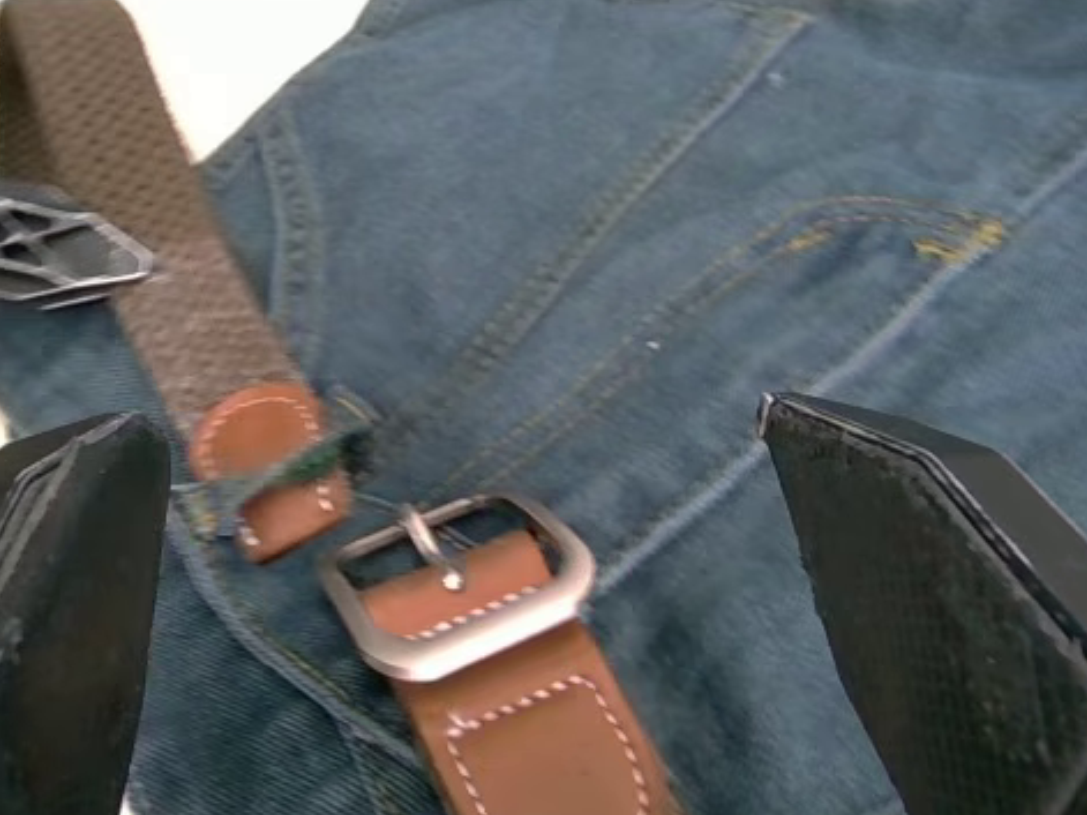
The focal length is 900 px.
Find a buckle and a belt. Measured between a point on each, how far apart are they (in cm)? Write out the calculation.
Buckle: pixel (414, 659), depth ≈ 13.6 cm
Belt: pixel (545, 767), depth ≈ 12.8 cm
Offset across the image ≈ 2.3 cm
Depth offset = 13.6 - 12.8 = 0.8 cm
Straight-line distance = sqrt(offset across the image^2 + depth offset^2) = sqrt(2.3^2 + 0.8^2) = 2.4 cm
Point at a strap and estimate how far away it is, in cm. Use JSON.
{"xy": [84, 125], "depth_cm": 23.7}
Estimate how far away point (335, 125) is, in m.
0.270
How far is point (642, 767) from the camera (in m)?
0.125
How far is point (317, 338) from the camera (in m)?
0.215
